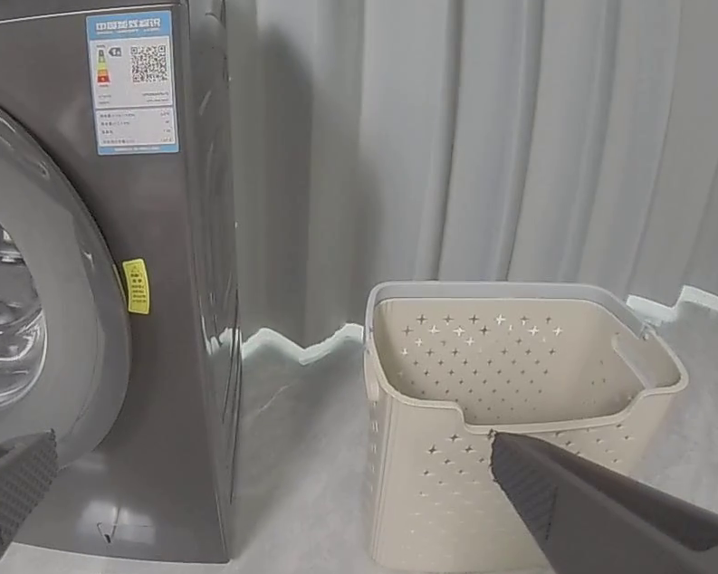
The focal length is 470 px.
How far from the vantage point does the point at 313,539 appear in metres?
0.699

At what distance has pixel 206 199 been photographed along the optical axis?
0.414m

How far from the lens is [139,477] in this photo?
1.673 ft

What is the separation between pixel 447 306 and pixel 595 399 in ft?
0.927

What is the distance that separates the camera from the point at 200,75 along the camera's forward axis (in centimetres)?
36.9

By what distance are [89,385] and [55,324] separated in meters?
0.079

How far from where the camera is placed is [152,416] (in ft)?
1.523

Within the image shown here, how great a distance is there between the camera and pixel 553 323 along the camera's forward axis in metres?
0.739

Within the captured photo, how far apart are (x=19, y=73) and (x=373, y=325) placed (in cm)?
49.2

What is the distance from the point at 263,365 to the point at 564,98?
88.0 centimetres

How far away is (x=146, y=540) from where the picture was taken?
0.578m

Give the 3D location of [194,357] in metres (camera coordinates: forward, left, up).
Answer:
(0.434, 0.154, -0.070)

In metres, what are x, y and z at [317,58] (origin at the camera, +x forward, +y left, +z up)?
(0.801, 0.067, 0.419)

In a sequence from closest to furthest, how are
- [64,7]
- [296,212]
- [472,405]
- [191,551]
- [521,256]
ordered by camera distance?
[64,7] < [191,551] < [472,405] < [296,212] < [521,256]

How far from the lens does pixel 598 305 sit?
0.709 meters

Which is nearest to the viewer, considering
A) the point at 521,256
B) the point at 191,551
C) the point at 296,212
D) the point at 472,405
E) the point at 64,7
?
the point at 64,7

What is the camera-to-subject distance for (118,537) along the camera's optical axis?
569mm

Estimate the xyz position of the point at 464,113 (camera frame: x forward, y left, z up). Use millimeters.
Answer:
(935, -226, 349)

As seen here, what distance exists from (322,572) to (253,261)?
61.2 centimetres

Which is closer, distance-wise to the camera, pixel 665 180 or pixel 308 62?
pixel 308 62

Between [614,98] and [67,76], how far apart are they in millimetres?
1094

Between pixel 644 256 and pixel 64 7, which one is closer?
pixel 64 7

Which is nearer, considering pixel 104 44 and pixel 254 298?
pixel 104 44
